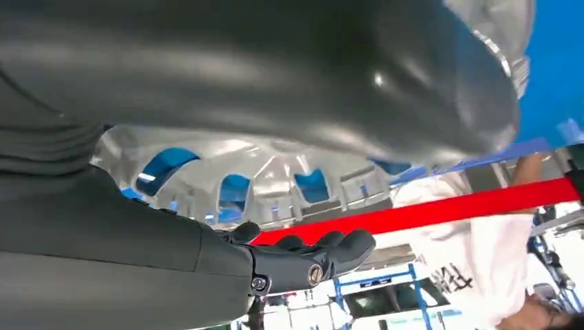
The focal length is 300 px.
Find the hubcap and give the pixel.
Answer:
(275,172)

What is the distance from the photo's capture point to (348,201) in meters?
0.395
